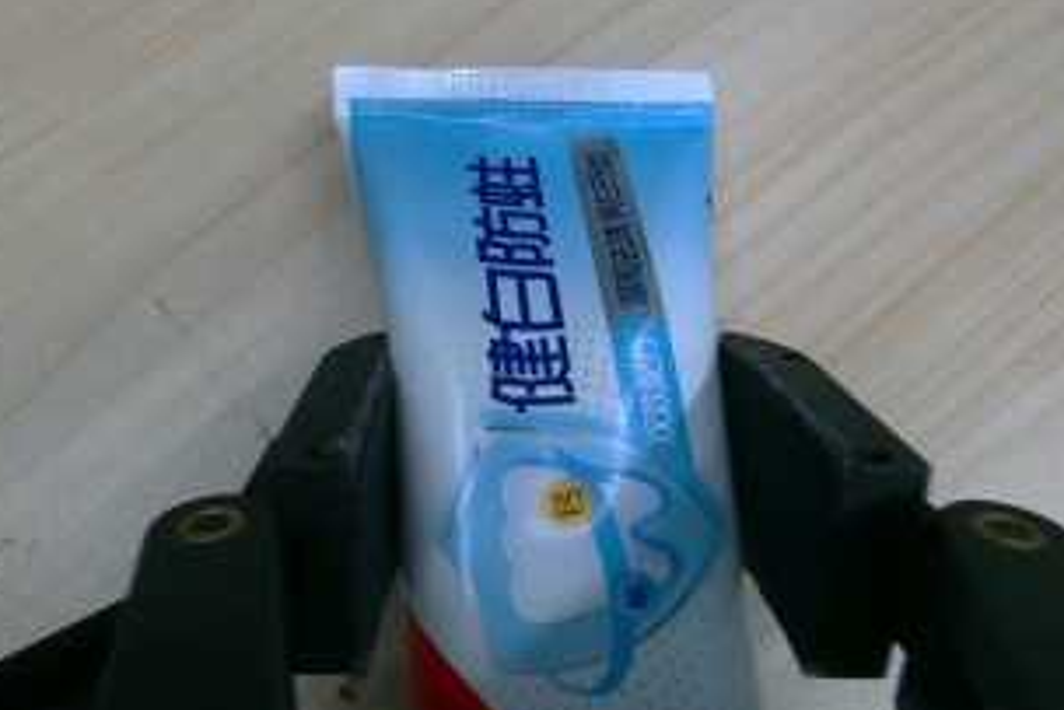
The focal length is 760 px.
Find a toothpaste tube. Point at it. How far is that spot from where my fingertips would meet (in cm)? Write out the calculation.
Where the fingertips would meet: pixel (558, 393), depth ≈ 11.4 cm
Toothpaste tube: pixel (533, 169), depth ≈ 9.1 cm
Ahead = object depth - fingertip depth = 9.1 - 11.4 = -2.3 cm
Right of the fingertips ≈ -0.5 cm
Down from the fingertips ≈ -2.8 cm
Straight-line distance = √(ahead² + right² + down²) = √((-2.3)² + (-0.5)² + (-2.8)²) = 3.7 cm
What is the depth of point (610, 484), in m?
0.077
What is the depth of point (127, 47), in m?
0.132
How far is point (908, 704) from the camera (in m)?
0.068
